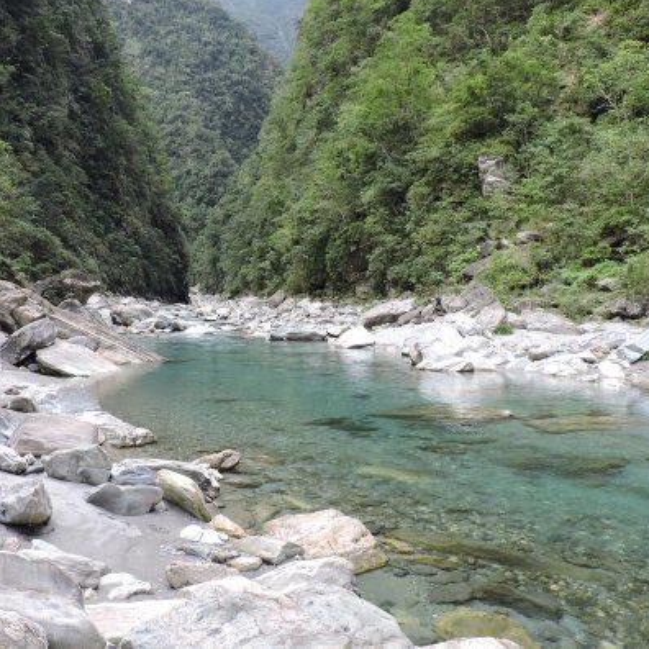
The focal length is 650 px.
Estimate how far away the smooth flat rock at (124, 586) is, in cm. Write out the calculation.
Opposite edges: (97, 589), (152, 586)
True size ~ 28.3 cm
Size in pixels = sqrt((152 - 97)**2 + (589 - 586)**2) = 55 px
Distance from the camera = focal length * true size / size in pixels = 650 * 28.3 / 55 = 334.5 cm
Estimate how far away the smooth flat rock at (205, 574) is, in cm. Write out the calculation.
Opposite edges: (168, 586), (235, 569)
True size ~ 37.9 cm
Size in pixels = sqrt((235 - 168)**2 + (586 - 569)**2) = 69 px
Distance from the camera = focal length * true size / size in pixels = 650 * 37.9 / 69 = 357.0 cm
